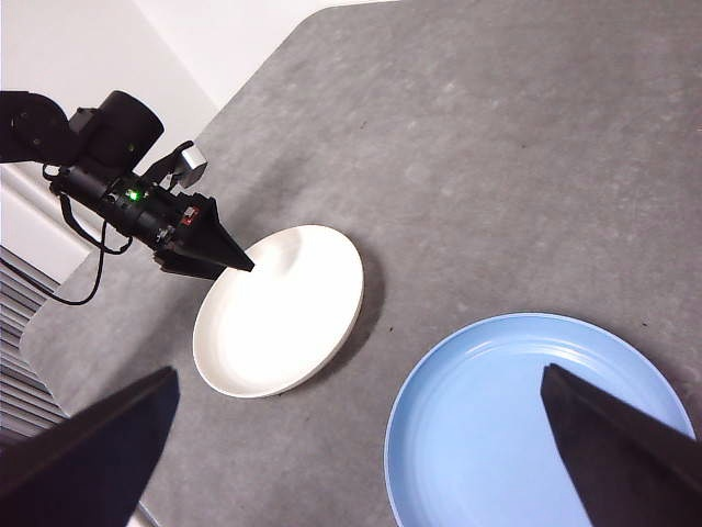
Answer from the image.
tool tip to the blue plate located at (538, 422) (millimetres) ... 275
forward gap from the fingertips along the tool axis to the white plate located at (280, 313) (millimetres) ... 357
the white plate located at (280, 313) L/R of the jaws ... left
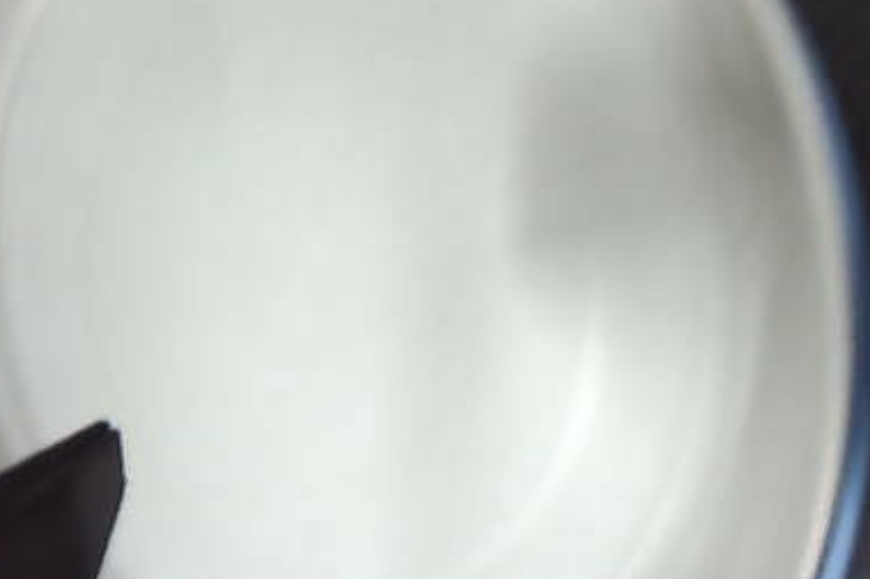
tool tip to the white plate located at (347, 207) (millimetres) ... 87
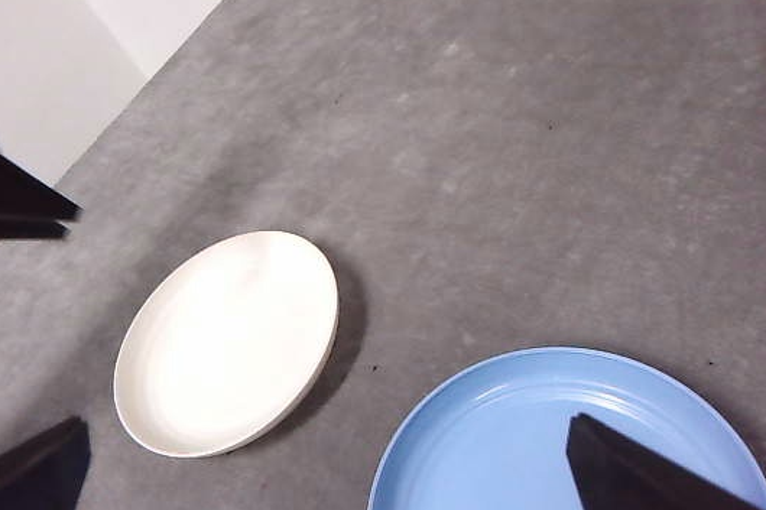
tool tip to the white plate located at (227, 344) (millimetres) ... 412
